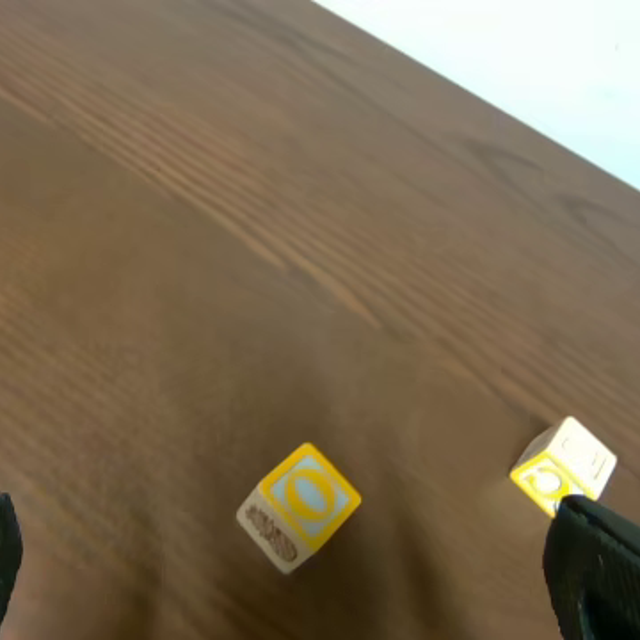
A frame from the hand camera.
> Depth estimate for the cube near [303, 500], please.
20.0 cm
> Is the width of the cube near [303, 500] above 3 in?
No
